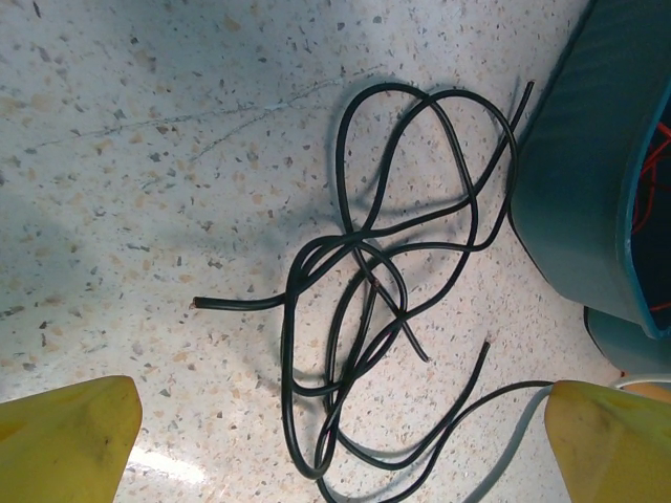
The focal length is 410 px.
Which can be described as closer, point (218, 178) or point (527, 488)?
point (218, 178)

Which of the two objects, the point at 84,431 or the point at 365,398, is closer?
the point at 84,431

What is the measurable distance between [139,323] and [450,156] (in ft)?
0.499

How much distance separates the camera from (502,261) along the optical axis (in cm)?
24.3

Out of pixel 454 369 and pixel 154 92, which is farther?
pixel 454 369

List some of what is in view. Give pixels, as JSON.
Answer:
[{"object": "black cables", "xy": [355, 244]}]

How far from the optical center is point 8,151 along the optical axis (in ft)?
0.318

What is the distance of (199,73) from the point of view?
0.395ft

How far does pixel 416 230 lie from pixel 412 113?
52mm

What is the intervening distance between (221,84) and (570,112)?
0.590ft

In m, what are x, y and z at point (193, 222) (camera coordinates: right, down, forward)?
(-0.044, -0.009, 0.127)

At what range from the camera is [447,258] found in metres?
0.209

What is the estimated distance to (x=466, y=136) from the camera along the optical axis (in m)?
0.202

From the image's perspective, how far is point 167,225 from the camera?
0.122 metres

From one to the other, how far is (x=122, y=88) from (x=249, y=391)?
0.107 metres

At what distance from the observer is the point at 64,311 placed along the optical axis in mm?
109

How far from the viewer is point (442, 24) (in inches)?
7.03

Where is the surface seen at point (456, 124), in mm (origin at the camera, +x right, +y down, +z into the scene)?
(58, -61, 196)
